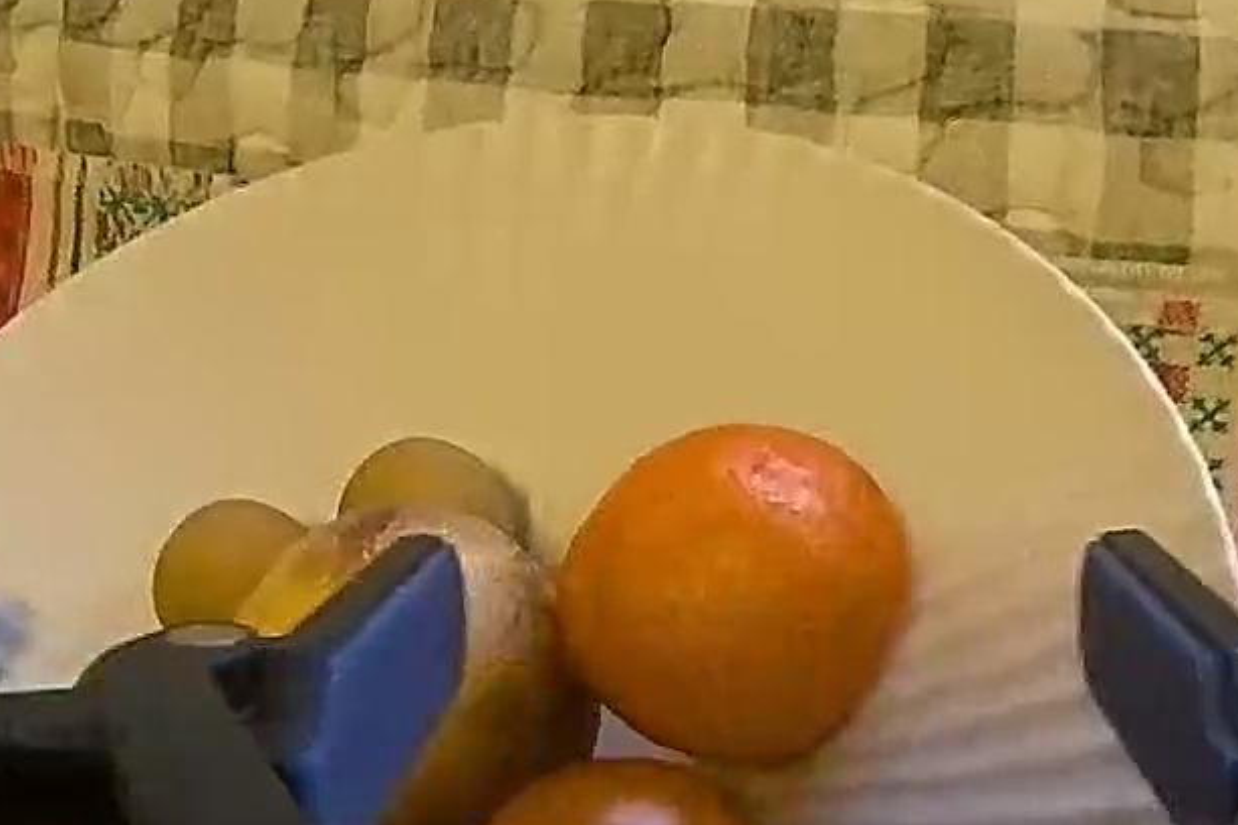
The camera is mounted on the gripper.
Not the length, the width: how wide is the orange fruit located at [732, 594], in inches?
1.6 inches
Looking at this photo, what's the depth of the orange fruit located at [732, 594], in inches?
6.8 inches
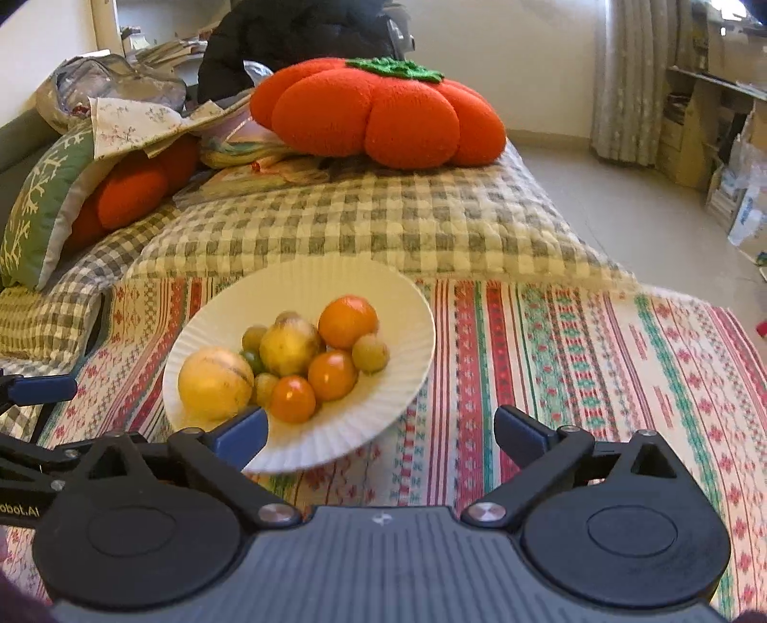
Looking at this photo, what's the depth of the white ribbed plate located at [305, 284], in inches?
12.8 inches
